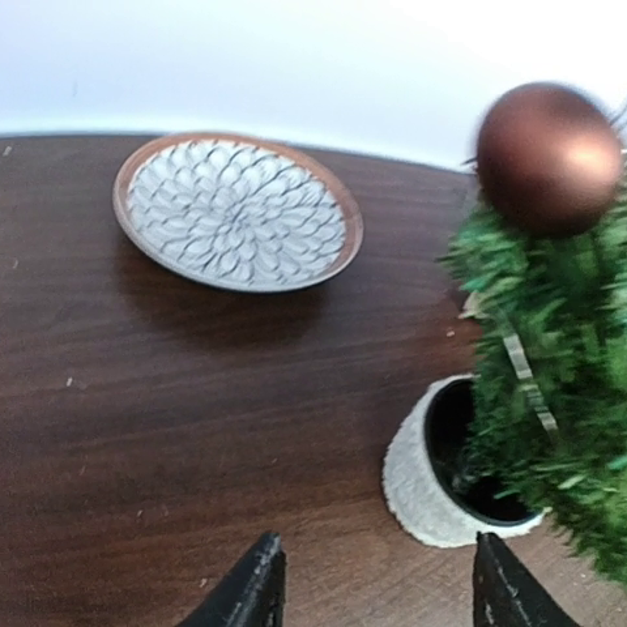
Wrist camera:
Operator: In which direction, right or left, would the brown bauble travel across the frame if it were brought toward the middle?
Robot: left
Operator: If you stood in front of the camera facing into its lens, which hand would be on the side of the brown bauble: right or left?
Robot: left
